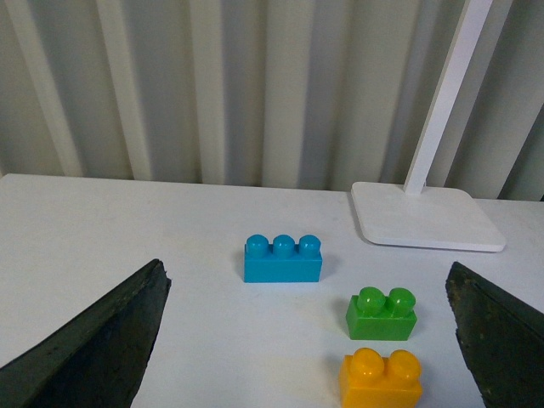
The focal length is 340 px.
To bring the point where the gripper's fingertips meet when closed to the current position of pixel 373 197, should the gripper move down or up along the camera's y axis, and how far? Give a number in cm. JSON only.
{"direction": "up", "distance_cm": 3.9}

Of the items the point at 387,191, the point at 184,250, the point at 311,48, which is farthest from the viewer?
the point at 387,191

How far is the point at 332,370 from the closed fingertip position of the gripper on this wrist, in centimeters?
28.4

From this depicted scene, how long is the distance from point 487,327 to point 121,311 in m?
0.086

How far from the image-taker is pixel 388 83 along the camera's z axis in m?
0.579

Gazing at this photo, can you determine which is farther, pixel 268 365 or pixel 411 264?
pixel 411 264

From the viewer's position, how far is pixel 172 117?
64.1cm

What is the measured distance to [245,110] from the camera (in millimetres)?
631

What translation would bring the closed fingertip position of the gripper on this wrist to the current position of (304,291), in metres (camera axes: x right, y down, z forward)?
(0.033, 0.086, 0.329)

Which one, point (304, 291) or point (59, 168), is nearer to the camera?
point (304, 291)

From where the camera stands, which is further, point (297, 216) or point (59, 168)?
point (59, 168)

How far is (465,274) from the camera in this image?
9.1 centimetres

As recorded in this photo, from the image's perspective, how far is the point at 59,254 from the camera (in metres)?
0.468

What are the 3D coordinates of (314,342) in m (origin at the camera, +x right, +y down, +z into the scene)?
(0.047, 0.145, 0.369)

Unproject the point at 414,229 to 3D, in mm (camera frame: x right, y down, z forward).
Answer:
(226, 33, 533)

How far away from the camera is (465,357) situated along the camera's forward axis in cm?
9.1

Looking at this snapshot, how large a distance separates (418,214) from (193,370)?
0.433 meters

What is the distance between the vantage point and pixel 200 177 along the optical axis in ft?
2.349

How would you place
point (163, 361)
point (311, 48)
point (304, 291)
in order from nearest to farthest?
point (163, 361), point (304, 291), point (311, 48)

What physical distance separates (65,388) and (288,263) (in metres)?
0.366

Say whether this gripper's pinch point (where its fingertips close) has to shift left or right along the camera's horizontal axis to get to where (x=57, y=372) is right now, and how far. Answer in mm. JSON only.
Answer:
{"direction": "left", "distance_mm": 48}

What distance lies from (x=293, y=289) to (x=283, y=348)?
3.45 inches

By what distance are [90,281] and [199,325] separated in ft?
0.531

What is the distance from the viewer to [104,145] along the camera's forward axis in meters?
0.677

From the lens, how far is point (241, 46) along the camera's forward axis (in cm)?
57.0

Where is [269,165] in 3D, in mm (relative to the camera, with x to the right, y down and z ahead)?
(-4, -86, 669)

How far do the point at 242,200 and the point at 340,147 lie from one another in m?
0.219
